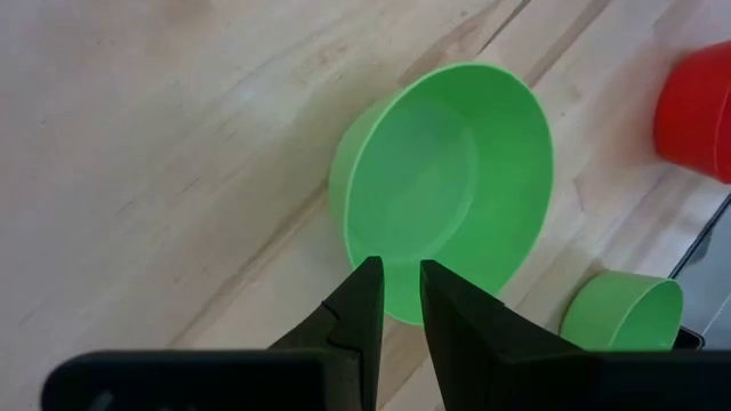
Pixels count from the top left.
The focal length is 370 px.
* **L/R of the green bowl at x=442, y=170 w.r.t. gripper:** right
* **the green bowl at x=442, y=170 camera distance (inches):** 8
